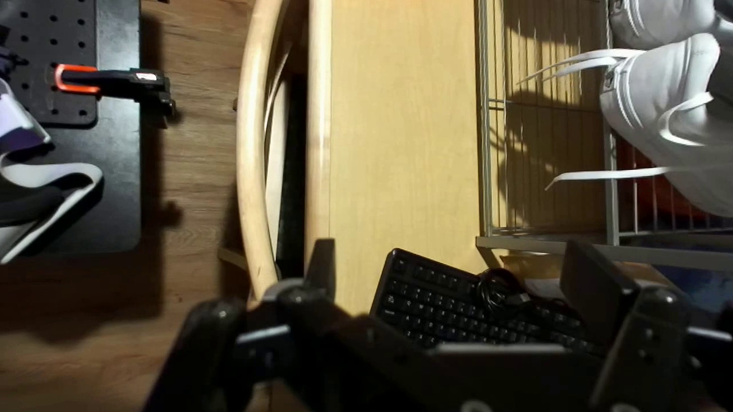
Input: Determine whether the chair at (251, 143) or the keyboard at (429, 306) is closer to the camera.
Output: chair
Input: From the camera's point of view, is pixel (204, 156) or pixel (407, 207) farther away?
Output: pixel (204, 156)
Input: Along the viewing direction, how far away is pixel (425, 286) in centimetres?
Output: 58.0
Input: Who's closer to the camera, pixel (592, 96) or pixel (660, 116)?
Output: pixel (660, 116)
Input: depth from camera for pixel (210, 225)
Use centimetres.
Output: 130.5
